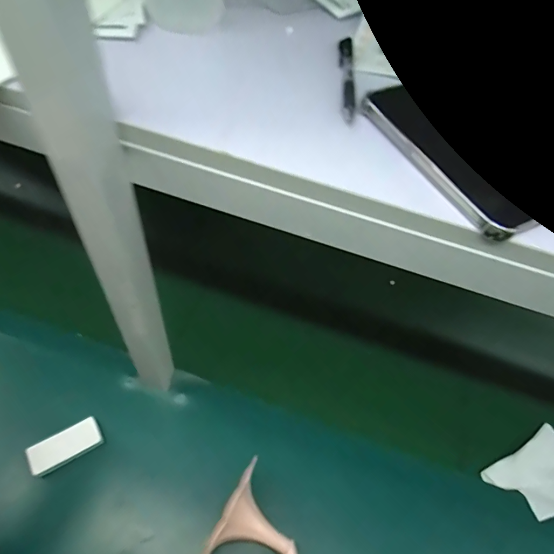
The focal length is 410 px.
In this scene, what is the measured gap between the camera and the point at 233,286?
68.0 centimetres

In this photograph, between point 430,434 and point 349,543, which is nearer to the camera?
point 349,543

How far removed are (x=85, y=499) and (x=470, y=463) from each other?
0.592m

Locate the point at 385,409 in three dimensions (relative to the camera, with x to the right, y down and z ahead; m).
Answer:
(0.190, 0.232, 0.710)

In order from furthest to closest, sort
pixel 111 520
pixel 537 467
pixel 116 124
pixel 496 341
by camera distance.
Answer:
1. pixel 496 341
2. pixel 537 467
3. pixel 111 520
4. pixel 116 124

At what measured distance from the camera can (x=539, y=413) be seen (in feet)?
2.217

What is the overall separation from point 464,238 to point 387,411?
50.1 cm

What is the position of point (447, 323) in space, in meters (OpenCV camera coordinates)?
(0.307, 0.084, 0.734)

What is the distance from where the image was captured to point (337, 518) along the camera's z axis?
2.105 ft

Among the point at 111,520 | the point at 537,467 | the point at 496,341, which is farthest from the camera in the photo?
the point at 496,341

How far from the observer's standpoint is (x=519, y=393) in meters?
0.686

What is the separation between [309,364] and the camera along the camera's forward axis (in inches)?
28.66

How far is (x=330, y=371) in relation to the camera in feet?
2.403

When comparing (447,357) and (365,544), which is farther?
(447,357)

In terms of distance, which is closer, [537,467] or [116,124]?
[116,124]

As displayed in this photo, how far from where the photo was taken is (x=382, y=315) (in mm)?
741

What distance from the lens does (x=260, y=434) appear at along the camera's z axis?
0.689m

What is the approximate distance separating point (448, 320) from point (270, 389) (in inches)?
13.47

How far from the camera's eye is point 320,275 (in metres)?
0.719

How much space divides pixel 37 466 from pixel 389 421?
0.539 meters

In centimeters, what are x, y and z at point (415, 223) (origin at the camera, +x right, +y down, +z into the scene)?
(9.8, -3.8, 28.7)

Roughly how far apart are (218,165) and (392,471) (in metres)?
0.591

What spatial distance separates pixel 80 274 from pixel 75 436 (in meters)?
0.273
